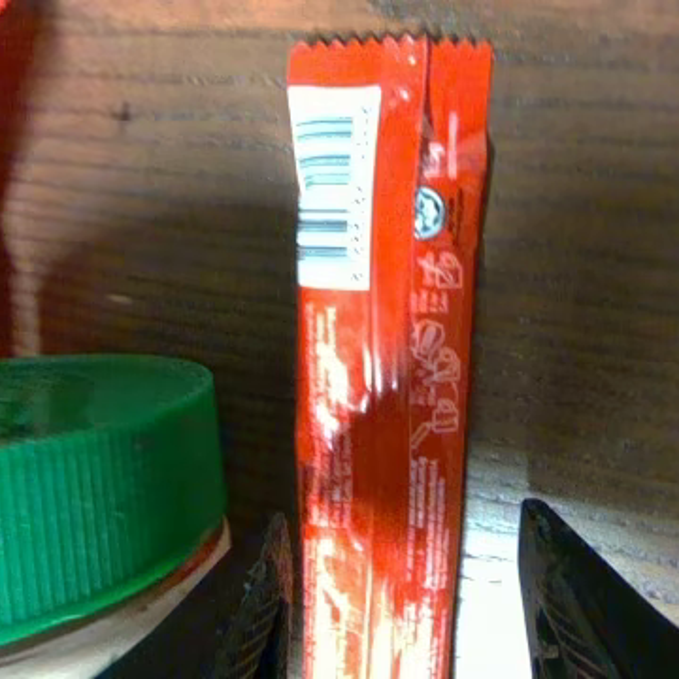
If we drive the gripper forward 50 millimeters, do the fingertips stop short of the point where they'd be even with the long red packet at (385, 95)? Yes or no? No.
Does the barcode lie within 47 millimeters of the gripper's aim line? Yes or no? No.
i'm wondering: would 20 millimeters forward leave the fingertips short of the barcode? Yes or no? Yes.
